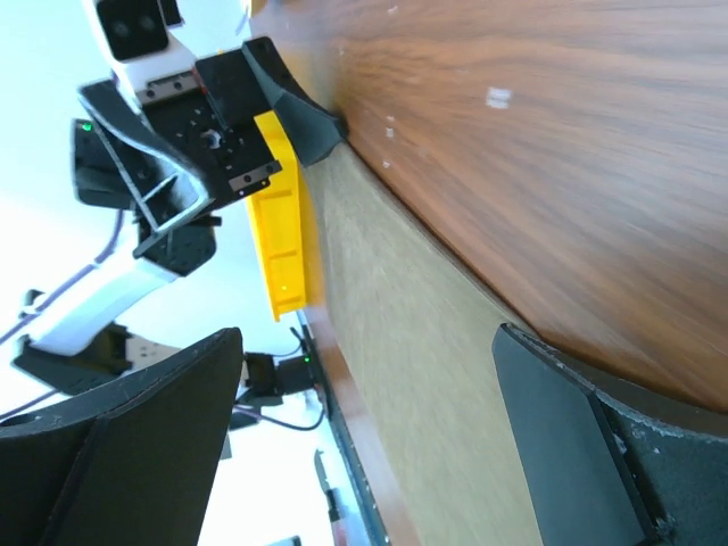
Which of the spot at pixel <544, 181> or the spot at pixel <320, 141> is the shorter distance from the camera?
The spot at pixel <544, 181>
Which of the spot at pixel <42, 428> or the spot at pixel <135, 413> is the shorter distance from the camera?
The spot at pixel <42, 428>
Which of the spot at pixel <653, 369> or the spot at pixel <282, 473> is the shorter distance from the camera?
The spot at pixel <653, 369>
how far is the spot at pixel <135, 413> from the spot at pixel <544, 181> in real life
0.107 metres
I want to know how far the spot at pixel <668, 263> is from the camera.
0.086 metres
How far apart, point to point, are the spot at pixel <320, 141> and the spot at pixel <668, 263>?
0.253 metres
